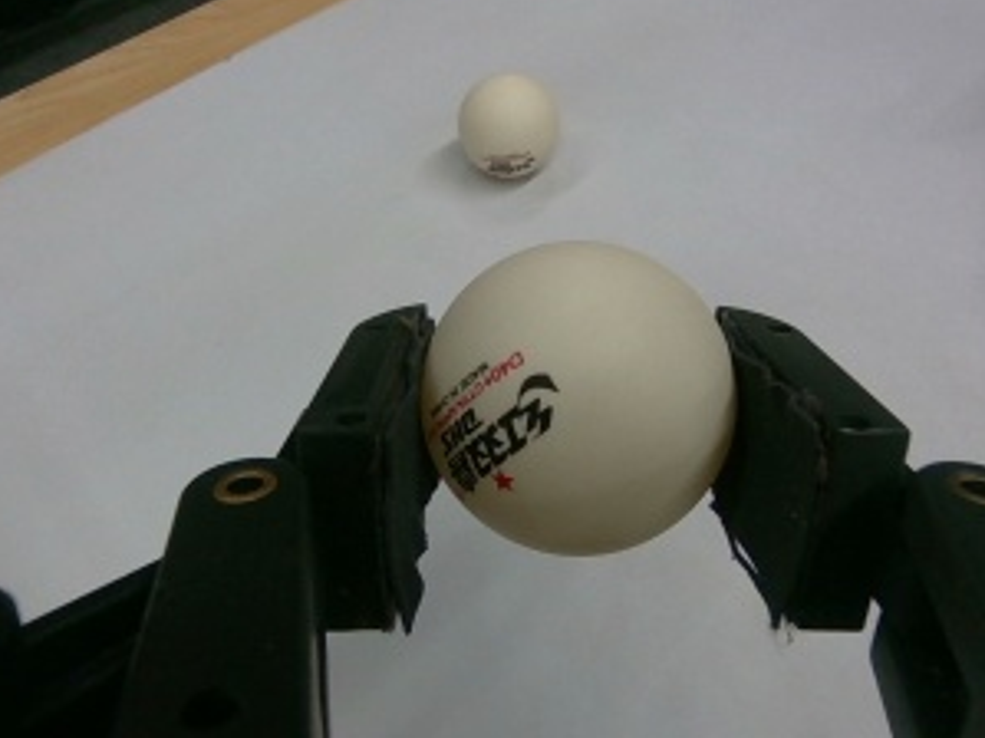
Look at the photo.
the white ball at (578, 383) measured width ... 3.3 cm
